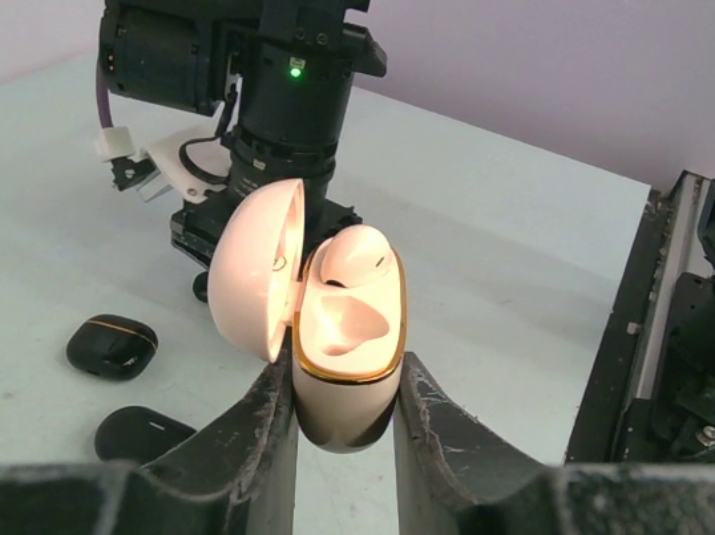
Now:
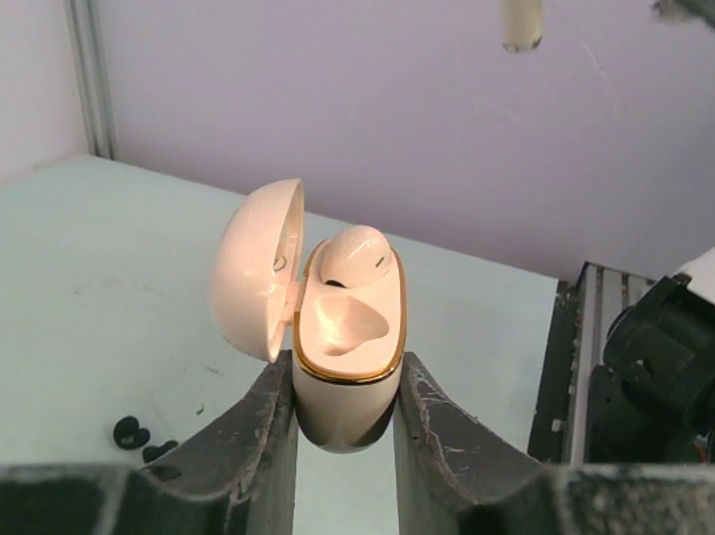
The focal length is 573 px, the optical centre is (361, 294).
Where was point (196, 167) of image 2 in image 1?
hidden
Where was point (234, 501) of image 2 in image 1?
on the gripper
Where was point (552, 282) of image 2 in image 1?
[644, 188]
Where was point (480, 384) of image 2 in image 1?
[557, 279]
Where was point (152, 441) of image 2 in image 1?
hidden
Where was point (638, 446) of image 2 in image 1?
out of view
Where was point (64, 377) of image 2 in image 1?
[148, 232]
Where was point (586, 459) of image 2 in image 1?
[662, 360]
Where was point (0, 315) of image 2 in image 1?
[90, 171]
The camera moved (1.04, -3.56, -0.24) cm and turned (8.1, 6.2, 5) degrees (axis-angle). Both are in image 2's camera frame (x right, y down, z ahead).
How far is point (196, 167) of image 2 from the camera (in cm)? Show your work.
Same point in image 1: hidden, so can't triangulate
Estimated depth ≈ 84.0 cm
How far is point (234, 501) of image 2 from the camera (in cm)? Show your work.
Same point in image 1: it moves with the camera, so can't triangulate
Estimated depth ≈ 5.9 cm
